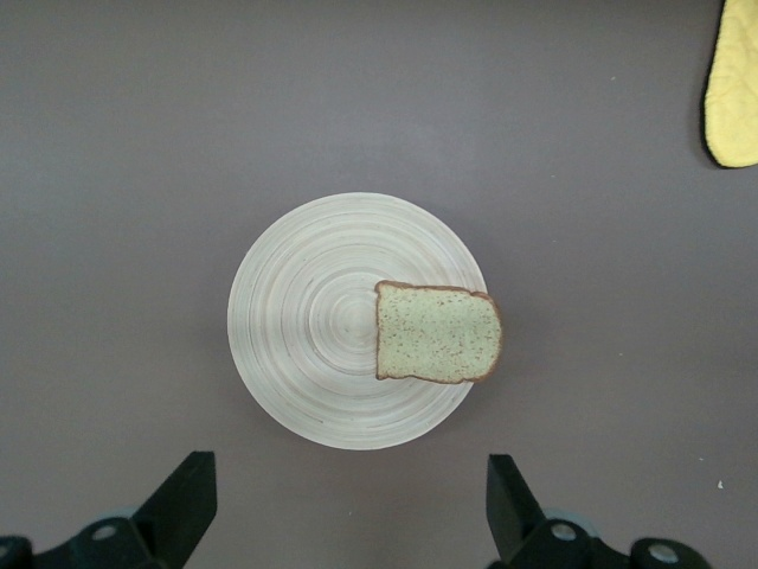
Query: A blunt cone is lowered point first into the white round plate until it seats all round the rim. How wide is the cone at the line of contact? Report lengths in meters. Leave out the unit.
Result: 0.28
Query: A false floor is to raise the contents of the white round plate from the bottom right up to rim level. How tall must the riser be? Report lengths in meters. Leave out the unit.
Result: 0.03
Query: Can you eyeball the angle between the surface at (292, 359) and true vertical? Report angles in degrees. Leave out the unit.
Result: 76
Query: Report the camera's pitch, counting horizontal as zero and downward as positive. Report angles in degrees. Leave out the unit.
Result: 83
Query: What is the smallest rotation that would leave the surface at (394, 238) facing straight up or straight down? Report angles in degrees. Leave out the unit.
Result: 20
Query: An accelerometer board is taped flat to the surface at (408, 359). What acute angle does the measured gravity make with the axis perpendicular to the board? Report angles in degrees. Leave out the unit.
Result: 16
